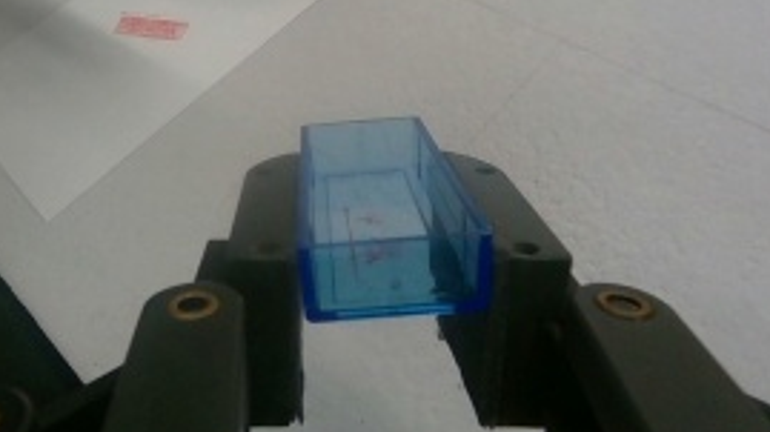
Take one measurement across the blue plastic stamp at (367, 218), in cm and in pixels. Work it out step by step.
Physical size ≈ 2.4 cm
Opposite edges: (299, 222), (479, 213)
Apparent size = √((479 - 299)² + (222 - 213)²) = 180 px
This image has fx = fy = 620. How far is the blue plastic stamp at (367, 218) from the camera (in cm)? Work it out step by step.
Distance = focal length · physical size / apparent size = 620 · 2.4 / 180 = 8.3 cm
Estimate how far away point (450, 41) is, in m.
0.24
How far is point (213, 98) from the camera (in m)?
0.25
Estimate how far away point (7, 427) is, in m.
0.06
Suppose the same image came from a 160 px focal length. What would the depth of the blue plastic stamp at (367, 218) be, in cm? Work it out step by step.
Distance = focal length · physical size / apparent size = 160 · 2.4 / 180 = 2.1 cm
